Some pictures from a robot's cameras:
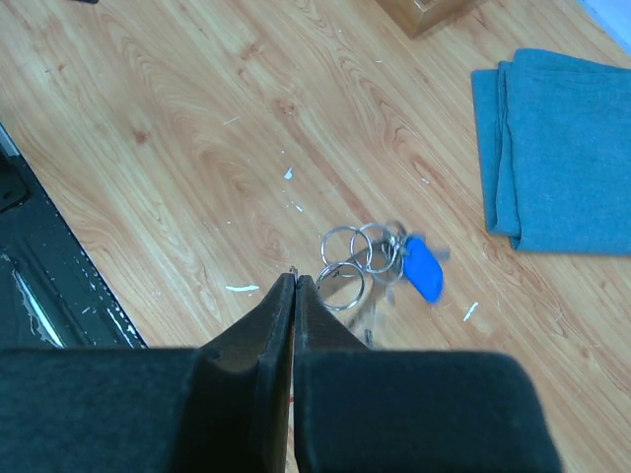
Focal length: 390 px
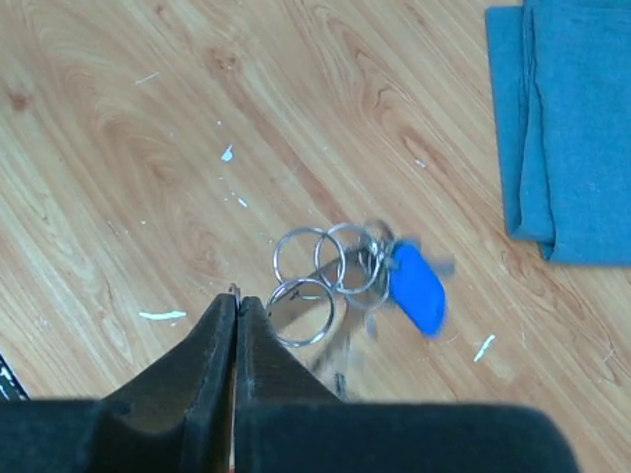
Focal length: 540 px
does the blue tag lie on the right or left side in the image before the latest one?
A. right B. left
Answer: A
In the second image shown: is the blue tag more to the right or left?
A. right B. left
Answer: A
